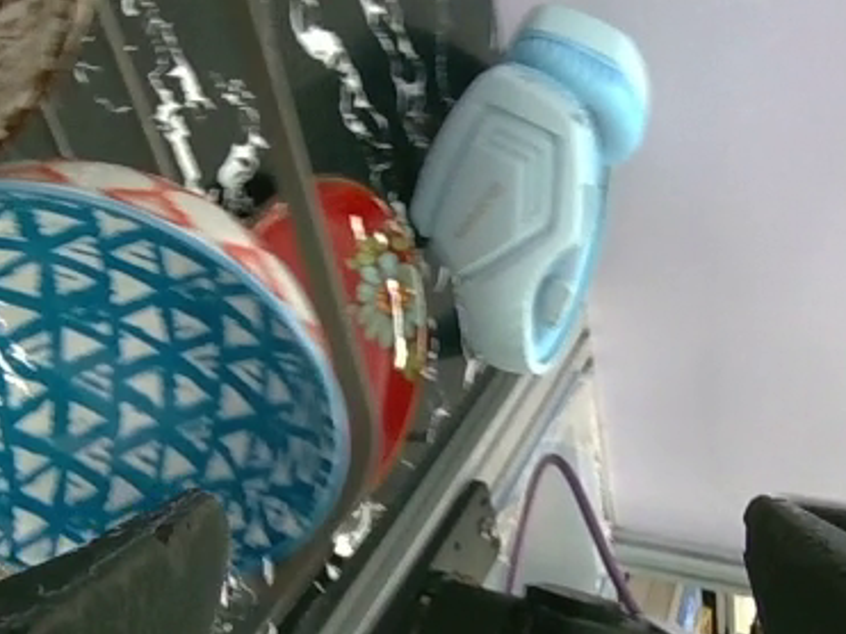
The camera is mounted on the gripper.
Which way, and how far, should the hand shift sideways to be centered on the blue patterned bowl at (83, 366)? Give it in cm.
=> left by 11.1
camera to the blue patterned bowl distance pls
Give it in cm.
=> 23.9
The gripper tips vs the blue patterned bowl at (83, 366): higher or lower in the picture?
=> lower
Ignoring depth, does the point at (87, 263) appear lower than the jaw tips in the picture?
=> no
